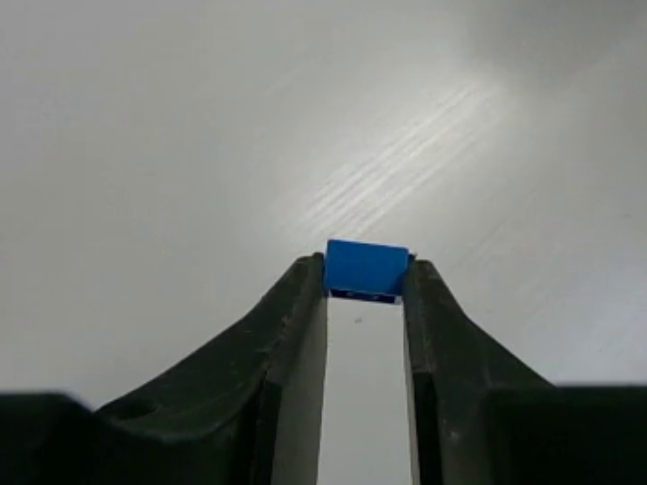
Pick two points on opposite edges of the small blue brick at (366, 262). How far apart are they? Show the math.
True size ~ 1.1 cm
Endpoints: (362, 298), (369, 244)
Size in pixels = sqrt((369 - 362)**2 + (298 - 244)**2) = 54 px
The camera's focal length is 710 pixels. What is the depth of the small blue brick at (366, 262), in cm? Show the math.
Distance from the camera = focal length * true size / size in pixels = 710 * 1.1 / 54 = 14.5 cm
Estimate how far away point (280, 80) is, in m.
0.377
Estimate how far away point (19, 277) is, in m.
0.337
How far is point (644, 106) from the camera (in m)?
0.417
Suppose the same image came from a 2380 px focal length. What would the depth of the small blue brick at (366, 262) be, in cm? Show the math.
Distance from the camera = focal length * true size / size in pixels = 2380 * 1.1 / 54 = 48.5 cm
